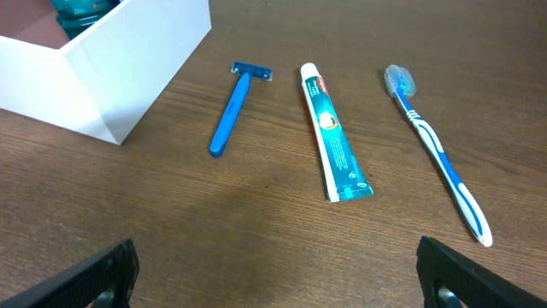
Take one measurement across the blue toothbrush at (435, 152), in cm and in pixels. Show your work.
Real size: about 18.9 cm
Edges: (390, 66), (484, 246)
Size in the image = sqrt((484 - 390)^2 + (246 - 66)^2) = 203 px
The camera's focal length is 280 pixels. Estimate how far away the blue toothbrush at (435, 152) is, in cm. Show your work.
Distance from the camera = focal length * real size / size in the image = 280 * 18.9 / 203 = 26.1 cm
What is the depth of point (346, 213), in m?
0.213
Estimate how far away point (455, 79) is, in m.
0.317
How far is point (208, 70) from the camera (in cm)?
29.9
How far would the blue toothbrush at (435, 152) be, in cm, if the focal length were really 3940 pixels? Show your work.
Distance from the camera = focal length * real size / size in the image = 3940 * 18.9 / 203 = 366.8 cm
